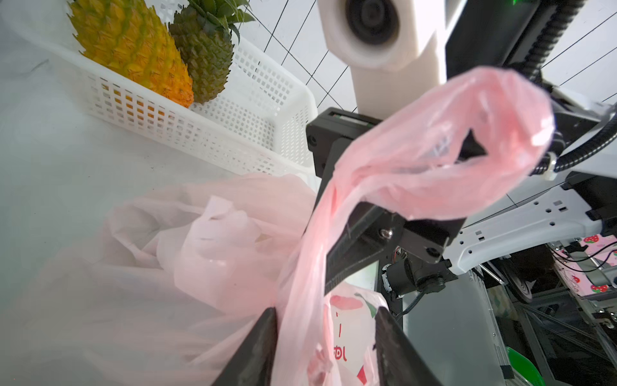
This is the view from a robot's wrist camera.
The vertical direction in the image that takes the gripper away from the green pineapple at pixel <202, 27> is down.
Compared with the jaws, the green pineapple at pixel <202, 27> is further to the left in the image.
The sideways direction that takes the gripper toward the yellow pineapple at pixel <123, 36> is left.
